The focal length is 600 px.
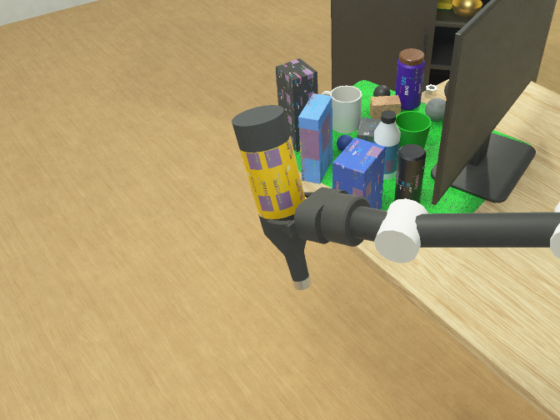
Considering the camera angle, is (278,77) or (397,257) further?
(278,77)

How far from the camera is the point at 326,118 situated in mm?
1232

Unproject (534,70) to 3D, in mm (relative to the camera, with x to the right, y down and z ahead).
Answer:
(588, -323, 1359)

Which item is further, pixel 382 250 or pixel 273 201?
pixel 273 201

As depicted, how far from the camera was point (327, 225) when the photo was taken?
32.55 inches

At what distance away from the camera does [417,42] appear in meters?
2.258

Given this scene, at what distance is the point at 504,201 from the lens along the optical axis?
121.1 centimetres

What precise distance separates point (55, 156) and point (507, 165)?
2.017 meters

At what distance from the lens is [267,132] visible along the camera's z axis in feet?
2.730

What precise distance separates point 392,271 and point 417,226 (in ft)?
1.149

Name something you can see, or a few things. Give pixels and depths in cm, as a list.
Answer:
- box (384,105): 141.5 cm
- bottle (390,140): 121.8 cm
- ball (436,109): 139.3 cm

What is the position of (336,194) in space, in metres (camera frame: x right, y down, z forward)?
(0.079, -0.022, 0.844)

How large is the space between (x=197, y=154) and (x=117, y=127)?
0.453 m

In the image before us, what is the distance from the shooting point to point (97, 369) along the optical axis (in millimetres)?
1854

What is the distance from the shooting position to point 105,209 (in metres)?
2.388

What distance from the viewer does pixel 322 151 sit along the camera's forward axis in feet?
4.107

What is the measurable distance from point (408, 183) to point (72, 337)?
1.283 meters

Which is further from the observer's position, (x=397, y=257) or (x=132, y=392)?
(x=132, y=392)
